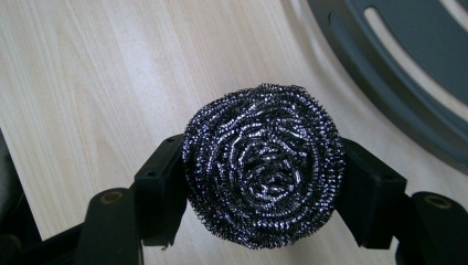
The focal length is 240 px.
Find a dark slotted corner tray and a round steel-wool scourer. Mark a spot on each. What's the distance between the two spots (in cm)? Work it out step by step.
Dark slotted corner tray: at (427, 33), depth: about 14.4 cm
Round steel-wool scourer: at (264, 152), depth: about 6.3 cm
Gap across the image: about 12.8 cm
Depth gap = 14.4 - 6.3 = 8.1 cm
Straight-line distance = sqrt(gap across the image^2 + depth gap^2) = sqrt(12.8^2 + 8.1^2) = 15.1 cm
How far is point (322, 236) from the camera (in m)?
0.15
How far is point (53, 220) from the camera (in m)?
0.17
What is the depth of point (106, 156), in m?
0.17
